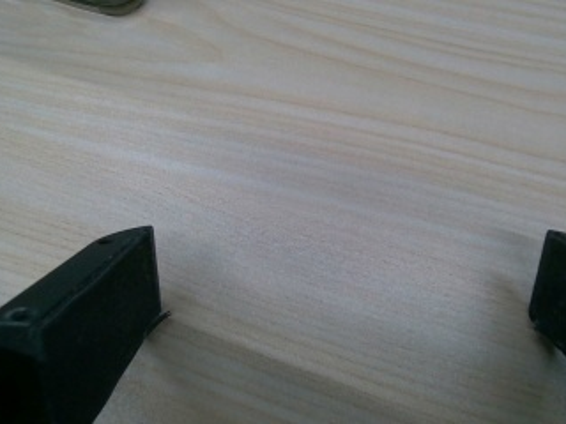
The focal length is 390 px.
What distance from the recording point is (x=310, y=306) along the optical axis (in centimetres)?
9.7

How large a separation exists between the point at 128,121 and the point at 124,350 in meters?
0.080

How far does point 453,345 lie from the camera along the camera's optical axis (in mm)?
91

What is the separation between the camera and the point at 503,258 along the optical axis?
9.9cm

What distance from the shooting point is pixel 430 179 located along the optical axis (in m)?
0.112

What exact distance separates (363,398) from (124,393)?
2.16 inches

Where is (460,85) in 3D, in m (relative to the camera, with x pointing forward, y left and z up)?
(0.128, -0.061, 0.043)

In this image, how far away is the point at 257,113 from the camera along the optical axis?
12.6cm

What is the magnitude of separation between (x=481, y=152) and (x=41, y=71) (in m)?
0.151

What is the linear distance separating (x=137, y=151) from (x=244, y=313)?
6.2 cm

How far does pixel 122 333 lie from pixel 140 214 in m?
0.046

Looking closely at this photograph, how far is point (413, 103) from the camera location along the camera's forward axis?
0.410 feet

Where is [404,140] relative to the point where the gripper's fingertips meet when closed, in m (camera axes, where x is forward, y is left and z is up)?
(0.007, -0.023, 0.029)

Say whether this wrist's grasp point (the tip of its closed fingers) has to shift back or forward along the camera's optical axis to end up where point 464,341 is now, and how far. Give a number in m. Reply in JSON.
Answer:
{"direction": "back", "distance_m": 0.021}

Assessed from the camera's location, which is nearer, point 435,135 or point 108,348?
point 108,348

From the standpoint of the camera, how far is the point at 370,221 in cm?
10.6

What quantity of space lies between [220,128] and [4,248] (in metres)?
0.069

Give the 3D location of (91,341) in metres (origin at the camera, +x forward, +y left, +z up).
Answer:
(0.063, 0.031, -0.021)

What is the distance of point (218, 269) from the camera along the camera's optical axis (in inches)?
4.04

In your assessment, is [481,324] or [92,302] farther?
[481,324]

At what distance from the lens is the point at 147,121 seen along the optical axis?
0.416 ft

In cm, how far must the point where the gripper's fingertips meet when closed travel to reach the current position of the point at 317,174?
1.9

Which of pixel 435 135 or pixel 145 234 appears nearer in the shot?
pixel 145 234

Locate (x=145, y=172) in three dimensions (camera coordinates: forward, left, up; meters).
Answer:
(0.118, 0.041, 0.012)

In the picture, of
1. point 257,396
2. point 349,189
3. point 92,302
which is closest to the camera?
point 92,302

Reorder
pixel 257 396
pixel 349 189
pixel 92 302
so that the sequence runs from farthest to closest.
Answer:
pixel 349 189
pixel 257 396
pixel 92 302

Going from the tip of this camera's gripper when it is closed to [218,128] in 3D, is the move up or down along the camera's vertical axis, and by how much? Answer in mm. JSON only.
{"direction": "up", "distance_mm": 33}
